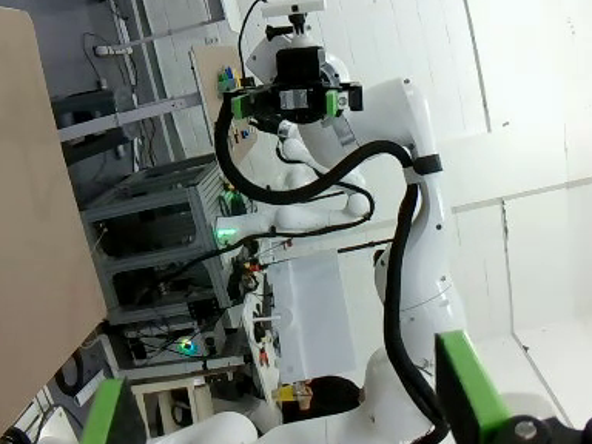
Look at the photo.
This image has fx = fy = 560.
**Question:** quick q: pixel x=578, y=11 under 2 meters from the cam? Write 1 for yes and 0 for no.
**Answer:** 0

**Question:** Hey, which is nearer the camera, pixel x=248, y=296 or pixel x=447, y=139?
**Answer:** Pixel x=248, y=296

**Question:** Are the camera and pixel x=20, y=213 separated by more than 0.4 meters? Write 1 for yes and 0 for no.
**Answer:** 1

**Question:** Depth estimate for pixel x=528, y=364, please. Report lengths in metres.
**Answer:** 4.20 meters

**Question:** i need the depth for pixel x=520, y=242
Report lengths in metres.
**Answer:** 4.40 meters

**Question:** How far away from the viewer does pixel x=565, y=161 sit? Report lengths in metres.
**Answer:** 4.18 meters

